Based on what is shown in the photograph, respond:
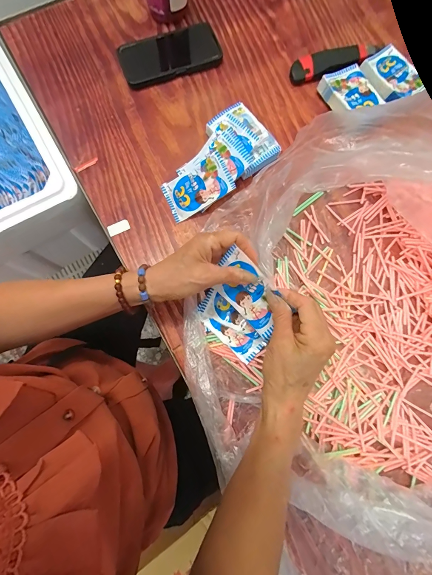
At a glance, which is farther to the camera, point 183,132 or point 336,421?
point 183,132

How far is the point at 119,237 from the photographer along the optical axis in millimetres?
435

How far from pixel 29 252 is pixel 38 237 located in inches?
1.88

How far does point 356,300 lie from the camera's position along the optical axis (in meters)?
0.414

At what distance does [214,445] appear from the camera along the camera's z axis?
0.350m

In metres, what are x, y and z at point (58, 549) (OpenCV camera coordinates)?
(-0.096, 0.160, 0.175)

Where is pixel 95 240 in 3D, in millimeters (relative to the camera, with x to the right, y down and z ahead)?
(-242, -95, 577)

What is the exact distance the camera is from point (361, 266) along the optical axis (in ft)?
1.407

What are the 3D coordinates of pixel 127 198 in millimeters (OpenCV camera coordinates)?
(-138, -140, 448)

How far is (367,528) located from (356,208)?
0.413m

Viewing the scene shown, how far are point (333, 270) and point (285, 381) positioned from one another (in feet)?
0.705

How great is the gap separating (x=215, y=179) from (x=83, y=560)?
41.7 centimetres

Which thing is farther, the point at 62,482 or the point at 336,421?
the point at 336,421

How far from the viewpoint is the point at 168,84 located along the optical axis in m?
0.481

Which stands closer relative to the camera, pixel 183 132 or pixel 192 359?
pixel 192 359

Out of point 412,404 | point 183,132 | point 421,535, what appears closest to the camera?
point 421,535

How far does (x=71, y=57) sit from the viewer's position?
1.606 ft

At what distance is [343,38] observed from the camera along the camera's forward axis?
1.697ft

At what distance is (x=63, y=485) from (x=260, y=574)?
0.210 metres

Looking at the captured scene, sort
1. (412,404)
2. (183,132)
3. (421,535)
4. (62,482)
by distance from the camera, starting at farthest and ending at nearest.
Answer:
(183,132) → (412,404) → (421,535) → (62,482)

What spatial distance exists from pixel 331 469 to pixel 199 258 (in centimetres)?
31.0

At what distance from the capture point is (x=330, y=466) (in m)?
0.362

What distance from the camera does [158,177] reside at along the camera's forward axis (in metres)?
0.456
